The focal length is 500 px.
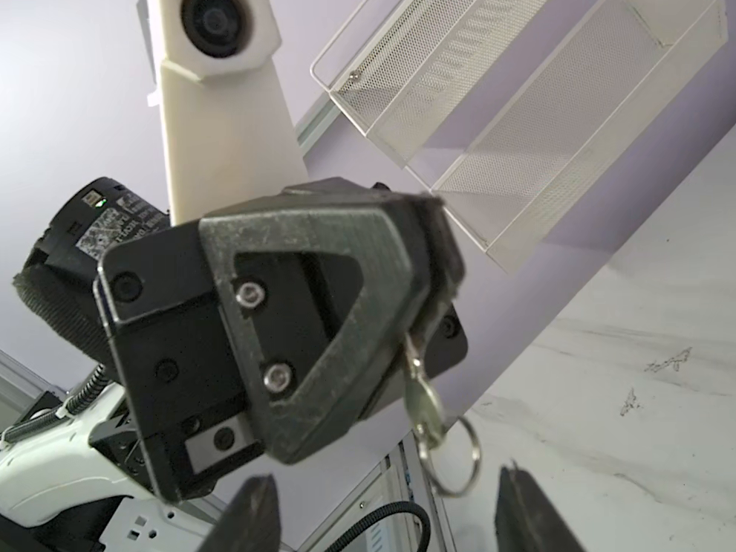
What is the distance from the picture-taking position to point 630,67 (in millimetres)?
567

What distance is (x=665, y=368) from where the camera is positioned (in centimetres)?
49.4

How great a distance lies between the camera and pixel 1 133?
57.6 centimetres

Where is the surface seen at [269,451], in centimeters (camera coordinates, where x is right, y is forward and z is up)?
(-2.5, 13.8, -4.2)

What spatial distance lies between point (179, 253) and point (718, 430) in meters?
0.461

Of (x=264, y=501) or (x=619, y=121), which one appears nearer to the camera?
(x=264, y=501)

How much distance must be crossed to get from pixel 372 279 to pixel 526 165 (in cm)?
56.1

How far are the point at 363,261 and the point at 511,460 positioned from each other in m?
0.557

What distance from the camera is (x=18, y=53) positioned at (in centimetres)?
54.6

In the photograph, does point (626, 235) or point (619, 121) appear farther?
point (626, 235)

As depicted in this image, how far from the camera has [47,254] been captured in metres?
0.205

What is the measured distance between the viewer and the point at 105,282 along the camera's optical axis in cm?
13.3

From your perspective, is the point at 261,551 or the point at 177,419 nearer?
the point at 261,551

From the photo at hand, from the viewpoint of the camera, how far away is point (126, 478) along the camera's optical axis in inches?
12.58

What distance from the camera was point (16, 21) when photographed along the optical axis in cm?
53.4

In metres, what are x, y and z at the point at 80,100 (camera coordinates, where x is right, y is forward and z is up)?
(-0.332, 0.569, 0.193)

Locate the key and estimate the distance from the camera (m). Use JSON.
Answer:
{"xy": [421, 389], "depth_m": 0.103}

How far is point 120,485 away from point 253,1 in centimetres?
30.0
